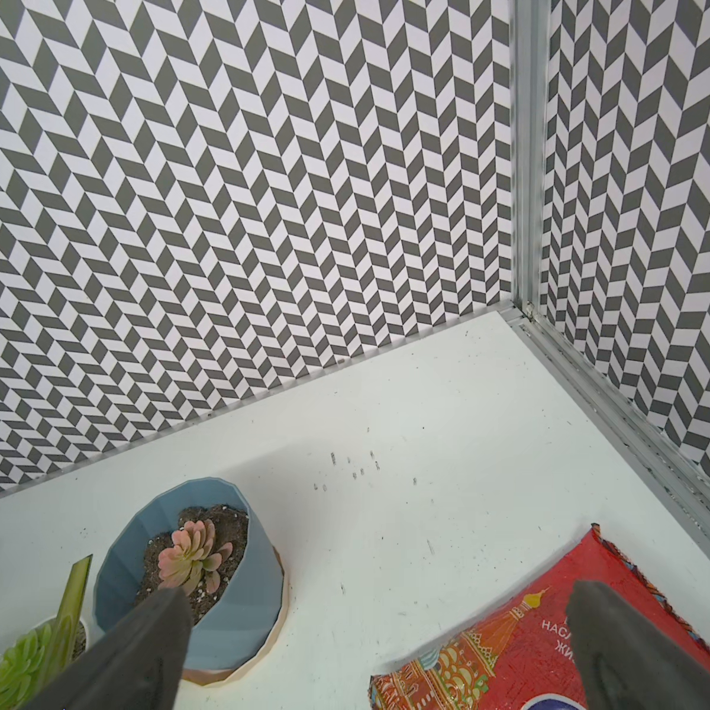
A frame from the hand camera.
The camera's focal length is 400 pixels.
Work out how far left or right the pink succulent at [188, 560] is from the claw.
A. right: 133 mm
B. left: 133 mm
B
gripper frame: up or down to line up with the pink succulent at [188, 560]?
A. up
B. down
B
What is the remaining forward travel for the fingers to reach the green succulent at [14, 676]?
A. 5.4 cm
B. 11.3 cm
B
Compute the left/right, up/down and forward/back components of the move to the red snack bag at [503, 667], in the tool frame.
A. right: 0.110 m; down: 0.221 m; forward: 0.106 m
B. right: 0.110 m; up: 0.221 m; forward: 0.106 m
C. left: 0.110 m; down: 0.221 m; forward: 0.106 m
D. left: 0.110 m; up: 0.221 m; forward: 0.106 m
A
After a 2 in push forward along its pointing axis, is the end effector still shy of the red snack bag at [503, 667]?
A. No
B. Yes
B
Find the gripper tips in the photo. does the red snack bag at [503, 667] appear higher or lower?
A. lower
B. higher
A
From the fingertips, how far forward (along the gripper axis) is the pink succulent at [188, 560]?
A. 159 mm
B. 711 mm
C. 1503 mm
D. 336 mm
A
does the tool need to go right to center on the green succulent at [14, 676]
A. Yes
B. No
B
